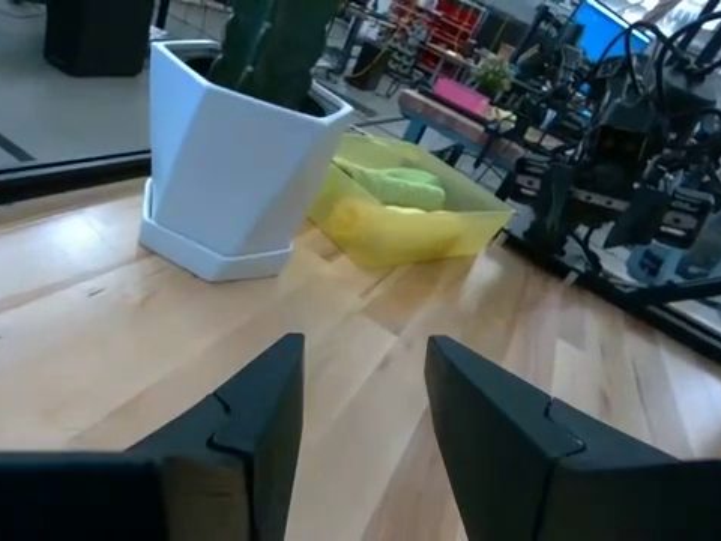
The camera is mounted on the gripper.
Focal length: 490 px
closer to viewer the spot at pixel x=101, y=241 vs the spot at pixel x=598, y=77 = spot at pixel x=101, y=241
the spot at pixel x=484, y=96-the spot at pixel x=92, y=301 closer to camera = spot at pixel x=92, y=301
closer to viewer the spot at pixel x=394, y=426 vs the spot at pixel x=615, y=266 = spot at pixel x=394, y=426
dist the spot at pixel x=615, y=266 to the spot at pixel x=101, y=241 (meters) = 0.653
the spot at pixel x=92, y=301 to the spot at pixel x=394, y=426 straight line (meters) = 0.204
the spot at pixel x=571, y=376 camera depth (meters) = 0.464
